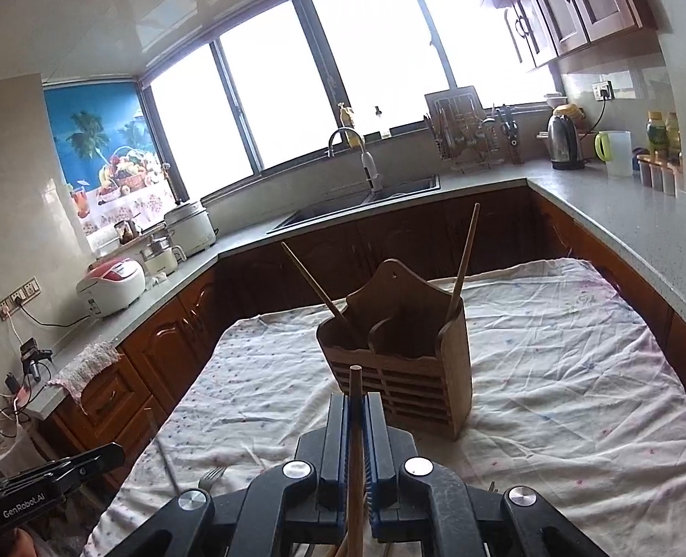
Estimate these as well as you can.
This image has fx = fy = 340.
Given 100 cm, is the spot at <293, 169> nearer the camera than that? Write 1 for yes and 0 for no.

0

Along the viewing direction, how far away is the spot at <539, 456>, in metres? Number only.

0.261

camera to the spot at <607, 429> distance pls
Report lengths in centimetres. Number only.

24.7

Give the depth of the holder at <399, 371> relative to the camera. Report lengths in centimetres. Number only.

32.1

